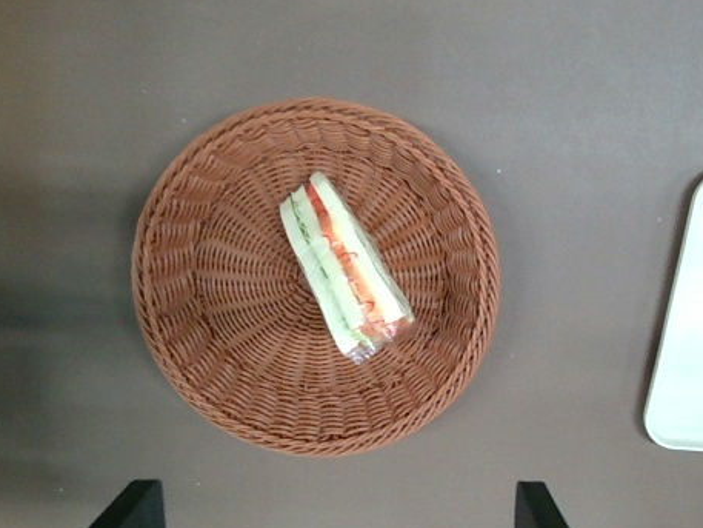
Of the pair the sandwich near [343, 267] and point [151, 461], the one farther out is point [151, 461].
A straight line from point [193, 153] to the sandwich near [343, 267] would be 145 mm long.
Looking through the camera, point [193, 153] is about 463 mm away.
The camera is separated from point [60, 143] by 524 mm.
